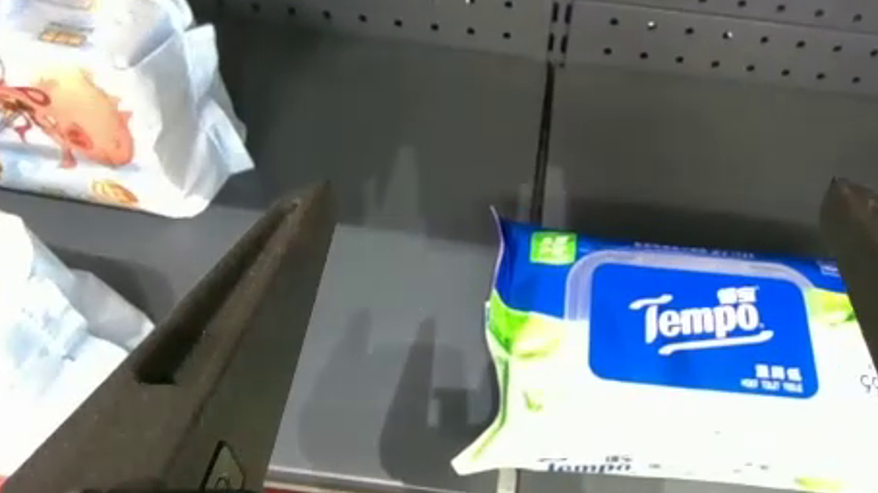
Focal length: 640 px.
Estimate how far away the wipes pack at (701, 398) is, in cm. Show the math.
Actual size ≈ 10.4 cm
Edge pixels: (692, 480), (719, 252)
Size in pixels = √((719 − 692)² + (480 − 252)²) = 230 px
Distance from the camera = focal length × actual size / size in pixels = 640 × 10.4 / 230 = 28.9 cm
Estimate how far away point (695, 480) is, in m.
0.295
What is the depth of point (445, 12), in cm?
43.0
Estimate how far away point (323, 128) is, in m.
0.396
